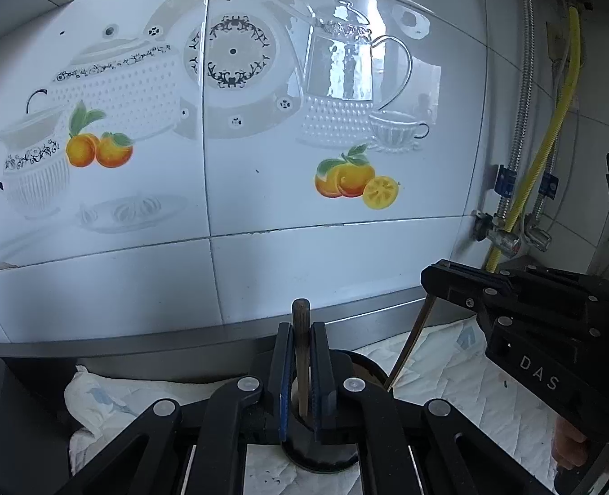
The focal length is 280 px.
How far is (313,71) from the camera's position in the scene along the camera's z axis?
200 millimetres

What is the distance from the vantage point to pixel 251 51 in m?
0.177

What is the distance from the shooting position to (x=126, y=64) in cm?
14.5

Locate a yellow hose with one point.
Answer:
[550, 139]

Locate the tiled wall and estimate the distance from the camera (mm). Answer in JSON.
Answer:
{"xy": [258, 197], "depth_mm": 240}

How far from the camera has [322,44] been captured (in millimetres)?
190

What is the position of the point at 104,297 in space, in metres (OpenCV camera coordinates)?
(-0.206, 0.049, 0.226)

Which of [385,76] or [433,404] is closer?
[433,404]

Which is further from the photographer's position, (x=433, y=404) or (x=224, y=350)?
(x=224, y=350)

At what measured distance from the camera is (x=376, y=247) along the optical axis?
31.4 cm

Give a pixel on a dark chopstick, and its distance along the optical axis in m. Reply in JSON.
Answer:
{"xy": [302, 350], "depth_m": 0.121}

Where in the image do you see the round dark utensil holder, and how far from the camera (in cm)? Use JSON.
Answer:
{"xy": [326, 458], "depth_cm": 22.3}

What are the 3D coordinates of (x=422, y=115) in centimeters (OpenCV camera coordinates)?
(12.6, -14.2, 25.2)

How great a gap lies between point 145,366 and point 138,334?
38mm

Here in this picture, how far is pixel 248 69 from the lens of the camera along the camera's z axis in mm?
184

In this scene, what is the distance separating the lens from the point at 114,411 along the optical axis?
0.792 ft

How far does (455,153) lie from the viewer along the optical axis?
28.9cm

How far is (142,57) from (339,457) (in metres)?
0.402

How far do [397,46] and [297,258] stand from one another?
243 mm

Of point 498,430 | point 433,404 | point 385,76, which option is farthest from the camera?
point 498,430

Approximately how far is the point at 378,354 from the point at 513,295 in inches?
10.45
